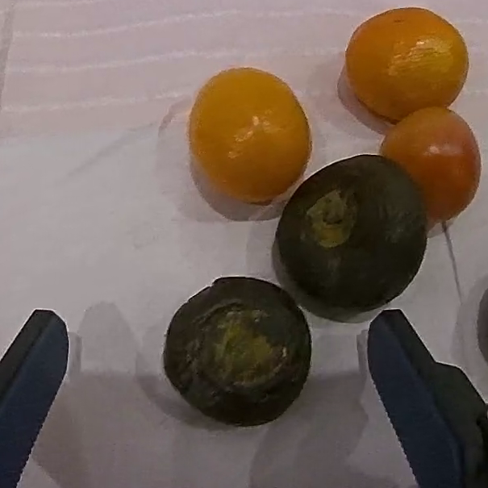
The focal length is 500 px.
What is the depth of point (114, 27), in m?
0.186
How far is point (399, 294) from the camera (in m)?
0.133
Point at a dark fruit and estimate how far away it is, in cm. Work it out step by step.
Position in the image: (238, 345)
Edges: (188, 403), (292, 299)
Size in pixels = √((292 - 188)² + (403 - 299)²) = 147 px
True size ≈ 3.4 cm
Depth = focal length · true size / size in pixels = 500 · 3.4 / 147 = 11.6 cm
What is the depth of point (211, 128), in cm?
12.9
